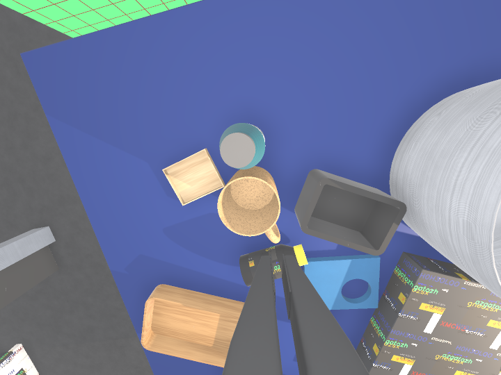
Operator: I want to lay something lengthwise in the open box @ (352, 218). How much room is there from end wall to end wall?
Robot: About 99 mm
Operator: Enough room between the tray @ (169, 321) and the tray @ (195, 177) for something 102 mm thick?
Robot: Yes
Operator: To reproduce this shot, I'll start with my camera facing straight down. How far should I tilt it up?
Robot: About 15°
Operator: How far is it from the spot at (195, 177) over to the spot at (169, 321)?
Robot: About 282 mm
